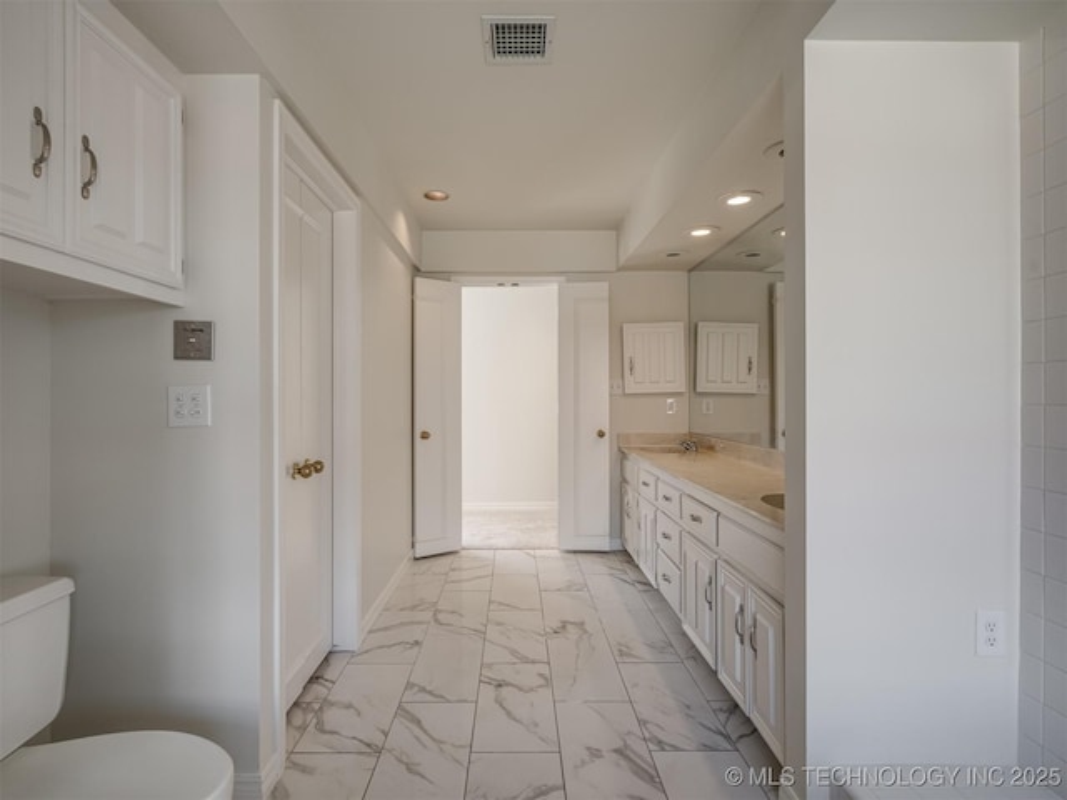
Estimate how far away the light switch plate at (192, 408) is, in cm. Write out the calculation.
Edges: (166, 406), (211, 406)
Actual size ≈ 13.2 cm
Size in pixels = 211 − 166 = 45 px
Focal length ≈ 510 px
Depth = focal length × actual size ÷ size in pixels = 510 × 13.2 ÷ 45 = 149.6 cm
